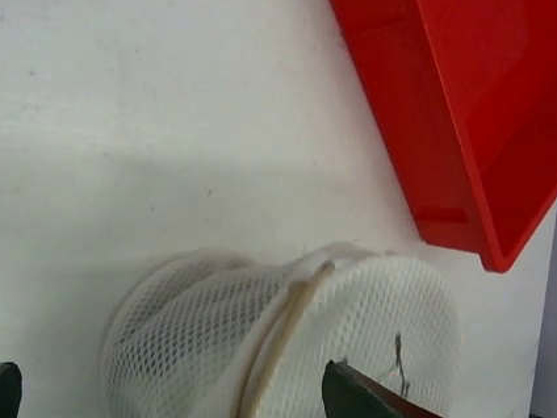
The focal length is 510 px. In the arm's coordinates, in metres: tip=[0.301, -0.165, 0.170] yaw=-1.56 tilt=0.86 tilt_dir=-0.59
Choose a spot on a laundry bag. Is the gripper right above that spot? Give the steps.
Laundry bag: at (220, 346)
Going straight down, the gripper lands at: (25, 288)
Error right in the picture ≈ 0.063 m
Error up in the picture ≈ -0.019 m
Picture right, in the arm's axes = (cos(yaw), sin(yaw)) = (cos(-1.56), sin(-1.56)) = (0.011, -1.000)
Picture up, in the arm's axes = (-sin(yaw), cos(yaw)) = (1.000, 0.011)
Move = error right × picture right + error up × picture up = 0.063 × (0.011, -1.000) + (-0.019) × (1.000, 0.011) = (-0.018, -0.063) m
New position = tip + move = (0.301, -0.165) + (-0.018, -0.063) = (0.283, -0.228) m
Length of the move = √((-0.018)² + (-0.063)²) = 0.066 m
Lined up (within 0.02 m)? 0.066 ≥ 0.02, so no
